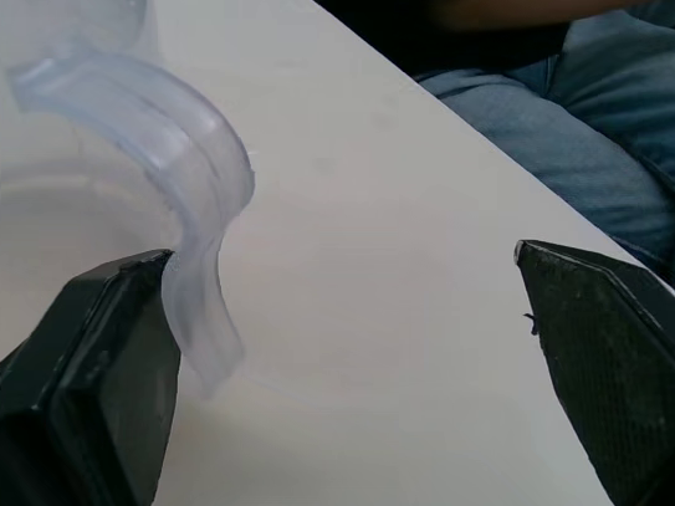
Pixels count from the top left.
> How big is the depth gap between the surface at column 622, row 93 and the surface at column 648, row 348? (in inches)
18.0 inches
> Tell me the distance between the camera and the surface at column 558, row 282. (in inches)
3.4 inches
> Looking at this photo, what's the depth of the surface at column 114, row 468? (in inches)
2.4 inches
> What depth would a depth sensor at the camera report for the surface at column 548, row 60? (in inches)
22.9 inches
